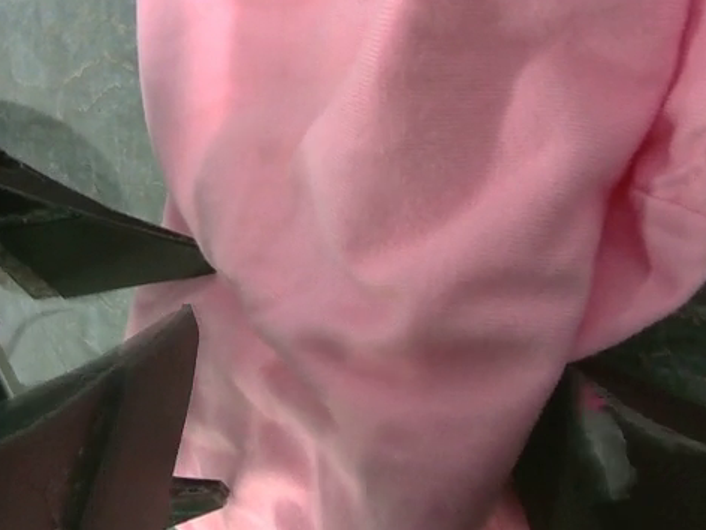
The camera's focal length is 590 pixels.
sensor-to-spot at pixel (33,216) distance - 7.8 inches
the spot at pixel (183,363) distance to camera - 5.3 inches
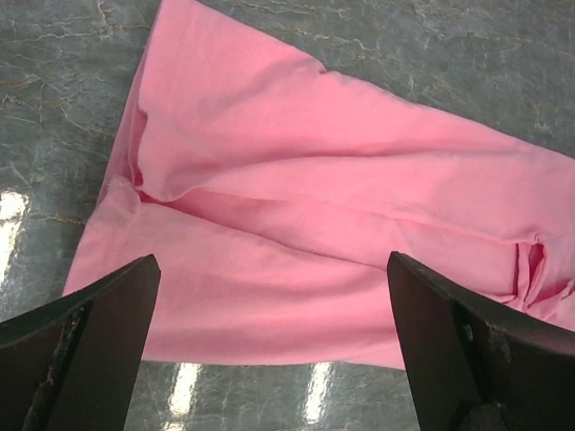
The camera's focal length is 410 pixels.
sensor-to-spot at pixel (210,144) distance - 10.5 inches
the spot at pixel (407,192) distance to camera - 13.4 inches
